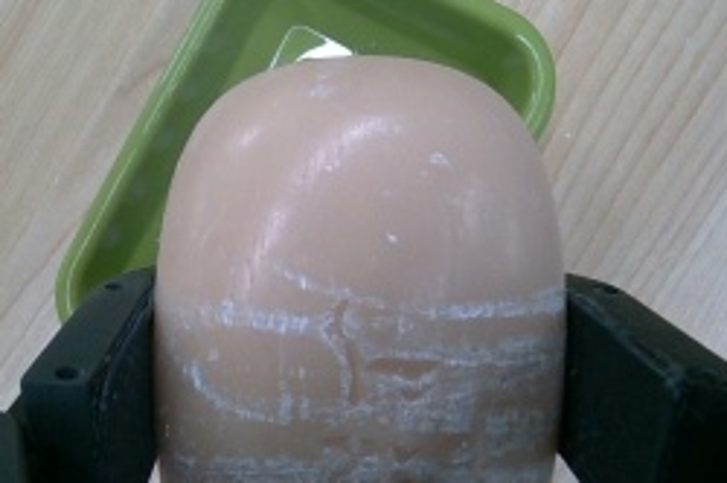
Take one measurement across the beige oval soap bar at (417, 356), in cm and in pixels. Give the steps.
True span: about 4.8 cm
Edges: (158, 356), (562, 356)
Span in the image = 562 - 158 = 404 px
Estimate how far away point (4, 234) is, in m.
0.197
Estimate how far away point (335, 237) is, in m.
0.066
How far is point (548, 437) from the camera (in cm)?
7.7
